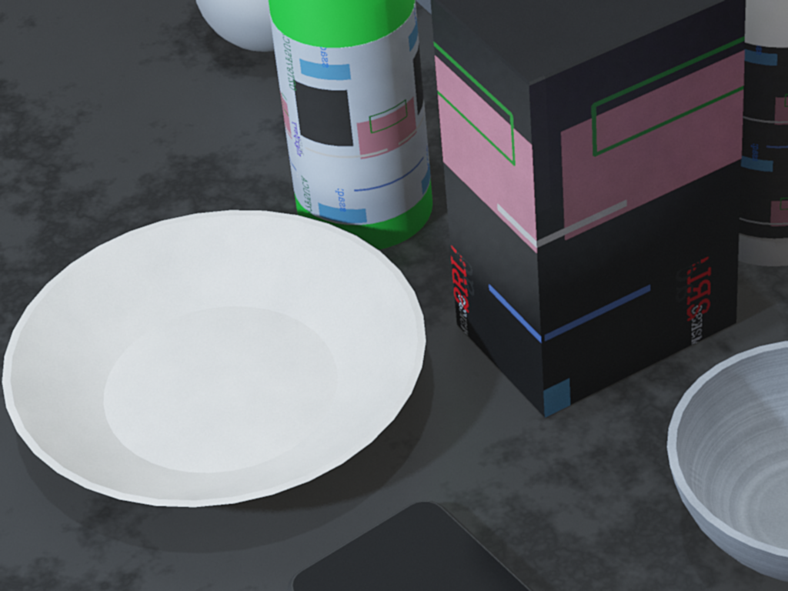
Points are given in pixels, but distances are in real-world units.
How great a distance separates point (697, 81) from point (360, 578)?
213 millimetres

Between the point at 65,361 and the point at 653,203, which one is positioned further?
the point at 65,361

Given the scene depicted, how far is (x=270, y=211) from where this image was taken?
3.285 feet

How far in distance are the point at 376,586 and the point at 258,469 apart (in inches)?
3.00

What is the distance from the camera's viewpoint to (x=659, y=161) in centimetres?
84.8

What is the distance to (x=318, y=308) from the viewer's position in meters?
0.94

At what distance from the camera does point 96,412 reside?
2.992ft

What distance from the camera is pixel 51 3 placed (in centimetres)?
112.8

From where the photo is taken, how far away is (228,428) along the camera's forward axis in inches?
35.51

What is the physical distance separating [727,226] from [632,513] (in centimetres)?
11.7

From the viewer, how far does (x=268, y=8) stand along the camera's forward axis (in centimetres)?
104.2

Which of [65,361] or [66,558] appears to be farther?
[65,361]

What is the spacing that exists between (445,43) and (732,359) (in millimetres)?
156

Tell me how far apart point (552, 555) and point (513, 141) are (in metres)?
0.15

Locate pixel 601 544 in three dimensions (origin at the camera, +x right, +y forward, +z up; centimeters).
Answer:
(7.5, 85.0, -9.0)

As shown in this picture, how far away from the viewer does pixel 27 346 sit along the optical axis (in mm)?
918

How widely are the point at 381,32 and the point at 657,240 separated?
0.445 feet

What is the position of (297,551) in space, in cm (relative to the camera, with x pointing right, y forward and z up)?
(-3.5, 85.8, -9.4)

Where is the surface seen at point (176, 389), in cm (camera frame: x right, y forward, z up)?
(-8.5, 92.0, -3.7)

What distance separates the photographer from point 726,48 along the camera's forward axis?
0.83m
